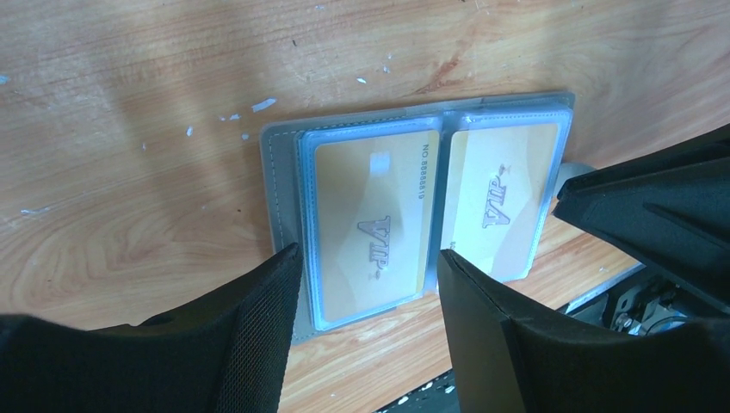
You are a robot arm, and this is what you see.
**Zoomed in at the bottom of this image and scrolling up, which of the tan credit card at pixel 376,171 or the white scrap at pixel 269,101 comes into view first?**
the tan credit card

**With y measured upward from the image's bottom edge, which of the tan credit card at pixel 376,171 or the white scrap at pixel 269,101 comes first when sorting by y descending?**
the white scrap

